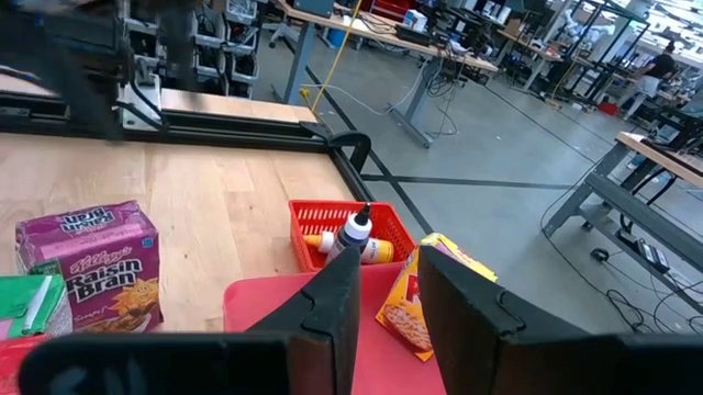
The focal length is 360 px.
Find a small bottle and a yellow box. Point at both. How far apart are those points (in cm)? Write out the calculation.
Small bottle: pixel (353, 235), depth ≈ 38.0 cm
Yellow box: pixel (399, 316), depth ≈ 38.5 cm
Gap across the image ≈ 10.1 cm
Depth gap = 38.5 - 38.0 = 0.5 cm
Total distance = √(gap across the image² + depth gap²) = √(10.1² + 0.5²) = 10.1 cm
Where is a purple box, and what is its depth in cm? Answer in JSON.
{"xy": [91, 245], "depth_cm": 22.9}
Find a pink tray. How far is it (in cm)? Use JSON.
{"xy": [391, 372], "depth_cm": 36.6}
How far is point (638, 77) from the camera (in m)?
4.93
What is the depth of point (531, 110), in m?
5.07
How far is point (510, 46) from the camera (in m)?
5.37
